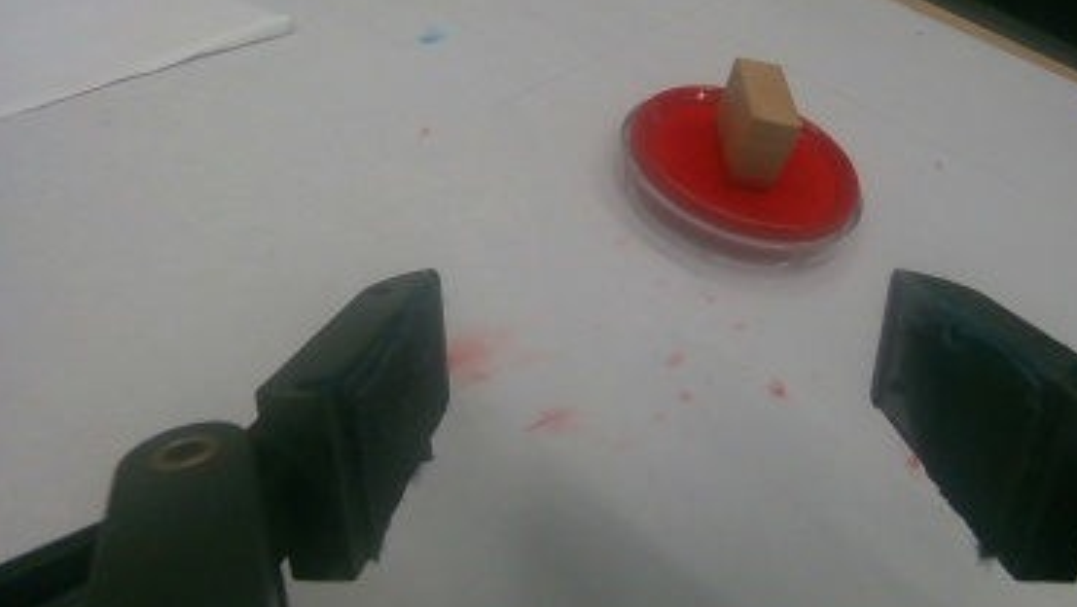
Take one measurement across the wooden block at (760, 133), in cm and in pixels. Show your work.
True size ≈ 3.9 cm
Opposite edges: (760, 62), (760, 188)
Size in the image = 188 - 62 = 126 px
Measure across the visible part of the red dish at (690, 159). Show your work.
True size ≈ 7.5 cm
Opposite edges: (625, 136), (855, 220)
Size in the image = √((855 - 625)² + (220 - 136)²) = 245 px
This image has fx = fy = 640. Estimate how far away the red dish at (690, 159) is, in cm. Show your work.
Distance = focal length × true size / size in the image = 640 × 7.5 / 245 = 19.6 cm
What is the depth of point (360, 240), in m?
0.164
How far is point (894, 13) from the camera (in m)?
0.368
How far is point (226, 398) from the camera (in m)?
0.128
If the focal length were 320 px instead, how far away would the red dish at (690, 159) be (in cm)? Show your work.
Distance = focal length × true size / size in the image = 320 × 7.5 / 245 = 9.8 cm
